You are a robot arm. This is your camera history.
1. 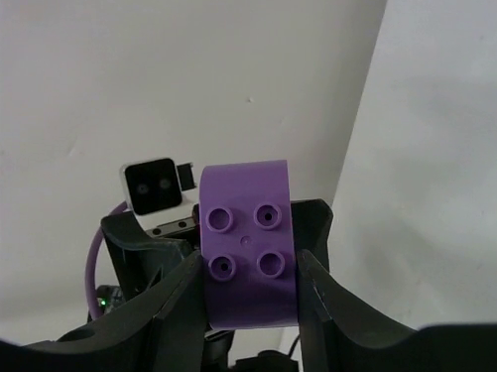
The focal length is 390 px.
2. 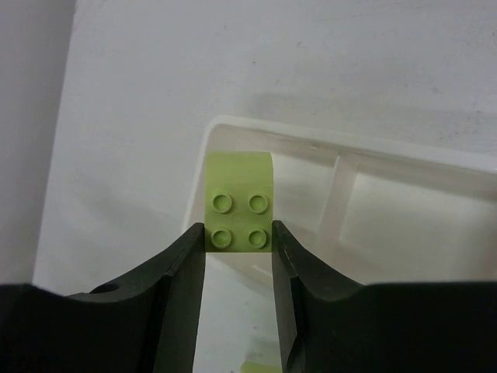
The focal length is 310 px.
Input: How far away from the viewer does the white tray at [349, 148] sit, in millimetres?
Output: 154 millimeters
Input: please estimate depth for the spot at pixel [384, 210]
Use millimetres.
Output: 192 millimeters
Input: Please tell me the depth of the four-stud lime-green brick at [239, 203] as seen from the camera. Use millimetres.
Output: 138 millimeters
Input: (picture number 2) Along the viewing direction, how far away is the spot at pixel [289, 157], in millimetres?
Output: 235 millimeters
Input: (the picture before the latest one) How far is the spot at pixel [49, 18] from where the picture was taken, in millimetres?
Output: 595 millimeters
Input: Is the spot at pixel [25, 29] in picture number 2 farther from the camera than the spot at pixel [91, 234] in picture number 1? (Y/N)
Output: N
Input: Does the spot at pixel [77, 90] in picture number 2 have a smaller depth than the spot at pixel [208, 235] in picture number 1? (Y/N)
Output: N
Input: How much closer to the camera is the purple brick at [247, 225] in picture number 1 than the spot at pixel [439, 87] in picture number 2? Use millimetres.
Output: 52 millimeters
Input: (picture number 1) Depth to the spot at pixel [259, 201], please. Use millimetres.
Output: 132 millimeters
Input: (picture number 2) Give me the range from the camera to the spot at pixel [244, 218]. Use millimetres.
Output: 138 millimeters
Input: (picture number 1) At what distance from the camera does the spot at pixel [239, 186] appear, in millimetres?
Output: 135 millimeters
